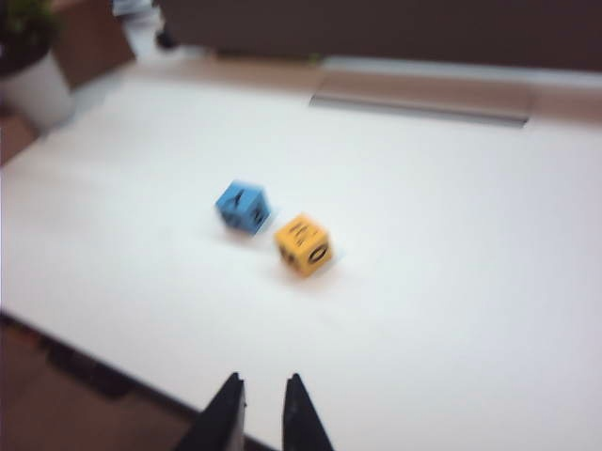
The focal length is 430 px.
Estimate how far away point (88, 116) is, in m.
0.917
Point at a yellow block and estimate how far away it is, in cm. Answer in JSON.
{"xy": [302, 240], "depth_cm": 51.4}
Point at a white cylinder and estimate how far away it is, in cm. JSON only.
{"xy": [36, 89], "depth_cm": 82.0}
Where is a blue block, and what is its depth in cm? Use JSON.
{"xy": [243, 209], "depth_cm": 56.7}
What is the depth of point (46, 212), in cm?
72.1
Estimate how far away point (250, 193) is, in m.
0.586
